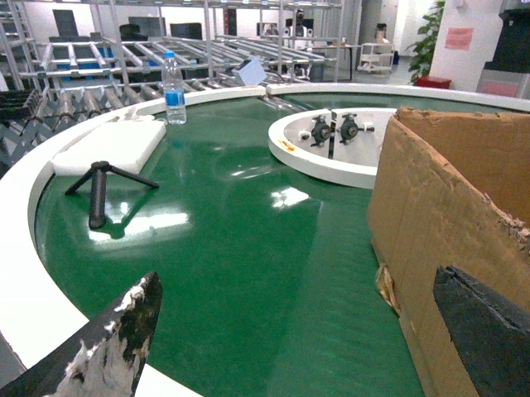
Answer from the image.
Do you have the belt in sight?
Yep.
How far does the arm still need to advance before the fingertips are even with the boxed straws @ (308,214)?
I can't tell, because I don't see any boxed straws.
